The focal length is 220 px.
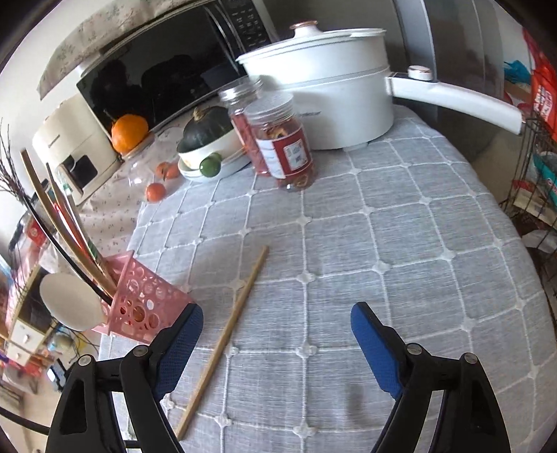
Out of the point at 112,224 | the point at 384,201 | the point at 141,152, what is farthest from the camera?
the point at 112,224

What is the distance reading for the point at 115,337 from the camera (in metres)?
0.224

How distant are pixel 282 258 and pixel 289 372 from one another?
114mm

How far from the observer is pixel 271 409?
13.1cm

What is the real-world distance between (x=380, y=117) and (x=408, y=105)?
9.11 inches

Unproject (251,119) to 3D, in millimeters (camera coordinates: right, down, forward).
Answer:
(-30, -117, 219)

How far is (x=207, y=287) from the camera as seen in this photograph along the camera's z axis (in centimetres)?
23.1

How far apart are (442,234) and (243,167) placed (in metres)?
0.314

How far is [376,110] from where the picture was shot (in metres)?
0.256

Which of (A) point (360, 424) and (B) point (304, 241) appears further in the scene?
(B) point (304, 241)

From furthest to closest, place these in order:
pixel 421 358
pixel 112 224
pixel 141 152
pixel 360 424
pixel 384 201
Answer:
pixel 112 224, pixel 141 152, pixel 384 201, pixel 360 424, pixel 421 358

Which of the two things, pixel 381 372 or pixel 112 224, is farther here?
pixel 112 224

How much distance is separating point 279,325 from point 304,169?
182 millimetres

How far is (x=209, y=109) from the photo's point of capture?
13.26 inches

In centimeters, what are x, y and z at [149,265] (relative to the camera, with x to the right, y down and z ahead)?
(-19.8, 5.5, 29.0)

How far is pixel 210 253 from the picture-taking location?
262 millimetres

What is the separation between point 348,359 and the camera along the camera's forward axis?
14.2 cm

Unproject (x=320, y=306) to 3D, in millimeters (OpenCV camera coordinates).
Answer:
(37, 69, 180)

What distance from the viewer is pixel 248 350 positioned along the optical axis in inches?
6.78

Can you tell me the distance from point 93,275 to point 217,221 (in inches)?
7.09

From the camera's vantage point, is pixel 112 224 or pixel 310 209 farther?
pixel 112 224

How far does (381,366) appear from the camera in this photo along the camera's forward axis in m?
0.069

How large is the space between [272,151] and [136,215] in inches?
19.94
